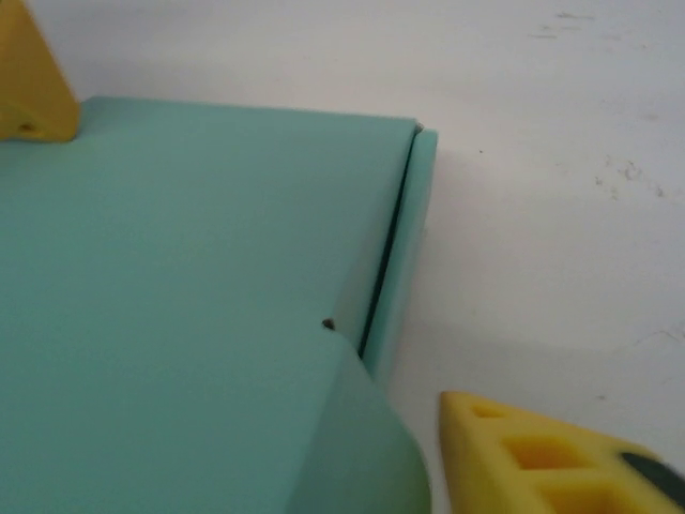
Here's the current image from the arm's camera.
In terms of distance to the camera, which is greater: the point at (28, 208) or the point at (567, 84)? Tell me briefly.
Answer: Probably the point at (567, 84).
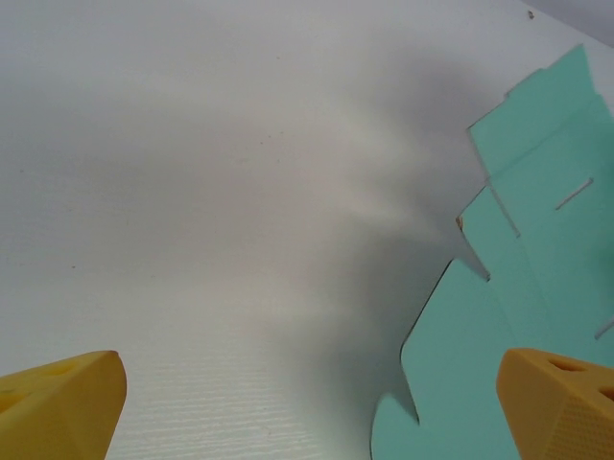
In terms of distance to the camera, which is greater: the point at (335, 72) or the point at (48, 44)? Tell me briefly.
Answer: Probably the point at (335, 72).
